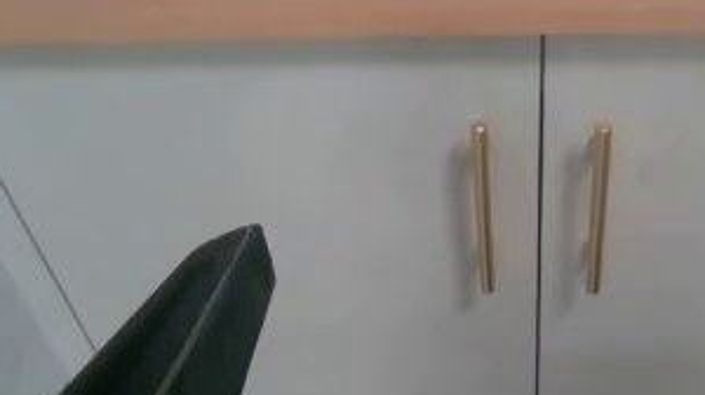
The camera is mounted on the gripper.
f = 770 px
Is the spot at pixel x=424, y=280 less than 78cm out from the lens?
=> Yes.
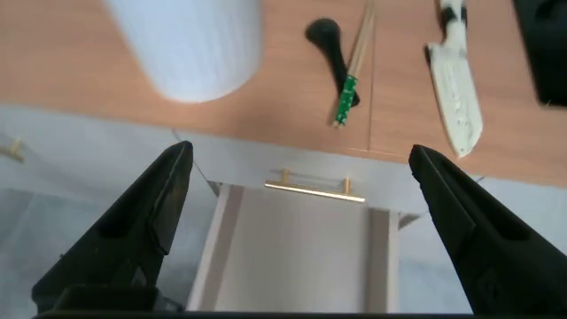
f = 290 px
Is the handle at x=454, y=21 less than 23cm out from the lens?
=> No.
